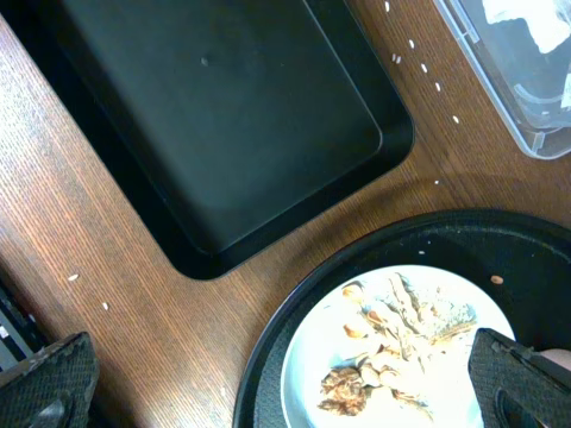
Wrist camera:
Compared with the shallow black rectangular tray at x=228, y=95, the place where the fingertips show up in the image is lower.
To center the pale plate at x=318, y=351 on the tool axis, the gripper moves 3 cm right and 16 cm down.
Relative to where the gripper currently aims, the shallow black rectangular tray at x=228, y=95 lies 4 cm left and 3 cm up.
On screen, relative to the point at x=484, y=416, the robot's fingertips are higher.
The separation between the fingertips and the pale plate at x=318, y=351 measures 22 cm.
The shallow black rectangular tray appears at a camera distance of 29 cm.
